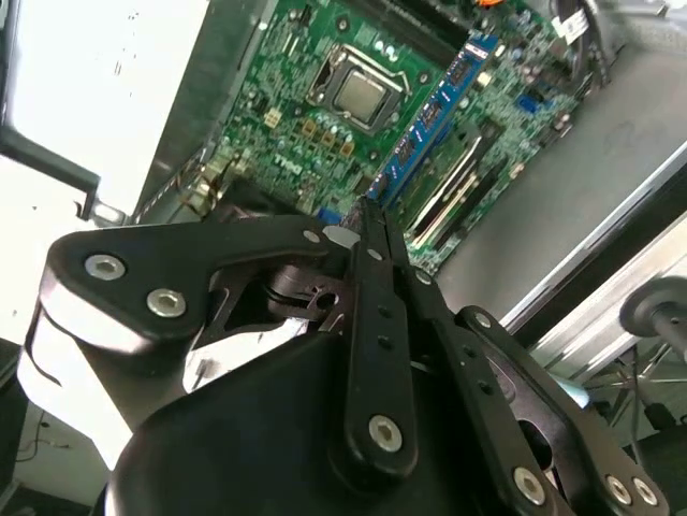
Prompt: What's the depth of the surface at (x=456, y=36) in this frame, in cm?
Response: 32.0cm.

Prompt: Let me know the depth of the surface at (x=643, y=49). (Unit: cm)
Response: 30.8cm.

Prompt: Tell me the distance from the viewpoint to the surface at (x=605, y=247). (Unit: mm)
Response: 238mm.

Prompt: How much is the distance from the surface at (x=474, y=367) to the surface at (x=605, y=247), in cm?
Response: 19.2cm.

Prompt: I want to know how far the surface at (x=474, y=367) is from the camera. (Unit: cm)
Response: 9.2cm.

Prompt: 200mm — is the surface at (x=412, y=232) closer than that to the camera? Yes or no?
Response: No.

